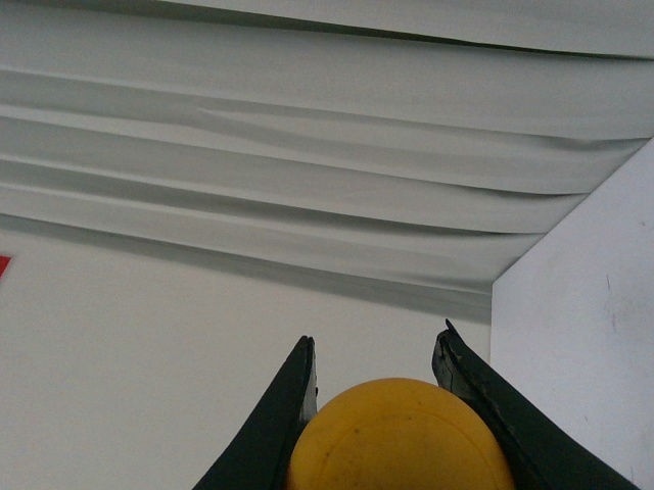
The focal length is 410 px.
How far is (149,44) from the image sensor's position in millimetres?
387

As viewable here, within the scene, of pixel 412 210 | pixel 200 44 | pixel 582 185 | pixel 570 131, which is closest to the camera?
pixel 200 44

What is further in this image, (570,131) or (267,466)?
(570,131)

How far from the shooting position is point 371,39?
0.36m

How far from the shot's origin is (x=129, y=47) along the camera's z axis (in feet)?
1.29

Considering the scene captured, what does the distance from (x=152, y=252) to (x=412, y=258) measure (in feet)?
1.86

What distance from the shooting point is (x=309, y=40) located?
36.3 centimetres

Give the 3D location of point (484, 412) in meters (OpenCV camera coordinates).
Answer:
(0.028, 0.029, 0.073)

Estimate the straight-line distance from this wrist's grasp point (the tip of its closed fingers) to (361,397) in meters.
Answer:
0.03

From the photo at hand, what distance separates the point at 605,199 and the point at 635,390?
233mm

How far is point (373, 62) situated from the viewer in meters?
0.37

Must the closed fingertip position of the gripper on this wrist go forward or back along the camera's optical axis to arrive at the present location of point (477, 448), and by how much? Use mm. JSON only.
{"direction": "back", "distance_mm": 36}

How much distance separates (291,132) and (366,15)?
0.18 meters

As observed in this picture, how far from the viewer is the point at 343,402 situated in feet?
0.23

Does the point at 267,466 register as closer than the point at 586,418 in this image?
Yes

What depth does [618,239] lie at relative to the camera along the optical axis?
0.47 meters

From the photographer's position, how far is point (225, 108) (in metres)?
0.46

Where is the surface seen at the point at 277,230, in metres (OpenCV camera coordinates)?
(-0.090, -0.035, 0.730)

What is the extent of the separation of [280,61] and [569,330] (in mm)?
499

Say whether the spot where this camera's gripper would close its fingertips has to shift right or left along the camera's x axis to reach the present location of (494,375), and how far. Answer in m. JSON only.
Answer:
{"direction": "right", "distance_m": 0.025}

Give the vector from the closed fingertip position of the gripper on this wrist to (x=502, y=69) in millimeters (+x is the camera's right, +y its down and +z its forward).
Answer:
(149, -185, 263)

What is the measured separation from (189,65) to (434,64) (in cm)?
23.6

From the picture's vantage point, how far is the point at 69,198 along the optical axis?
0.74 m

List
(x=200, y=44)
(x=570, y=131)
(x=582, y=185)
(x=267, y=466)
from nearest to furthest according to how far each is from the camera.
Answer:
1. (x=267, y=466)
2. (x=200, y=44)
3. (x=570, y=131)
4. (x=582, y=185)

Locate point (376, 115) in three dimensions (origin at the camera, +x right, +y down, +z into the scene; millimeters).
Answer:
(51, -140, 424)

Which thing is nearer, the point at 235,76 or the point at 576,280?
the point at 235,76

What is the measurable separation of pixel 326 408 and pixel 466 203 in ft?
1.81
